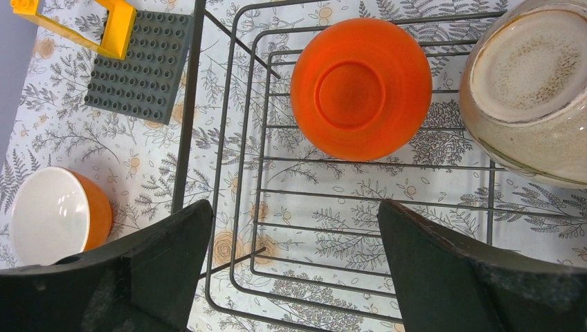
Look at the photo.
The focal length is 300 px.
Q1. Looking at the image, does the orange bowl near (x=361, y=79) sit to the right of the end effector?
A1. yep

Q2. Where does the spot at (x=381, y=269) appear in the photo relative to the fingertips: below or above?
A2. below

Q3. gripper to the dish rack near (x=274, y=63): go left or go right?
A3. left

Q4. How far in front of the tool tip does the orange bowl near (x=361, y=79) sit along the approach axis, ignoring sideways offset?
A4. 3.4 inches

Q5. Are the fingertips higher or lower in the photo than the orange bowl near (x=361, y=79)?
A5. lower

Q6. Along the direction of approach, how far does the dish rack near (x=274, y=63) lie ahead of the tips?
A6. 6.9 inches

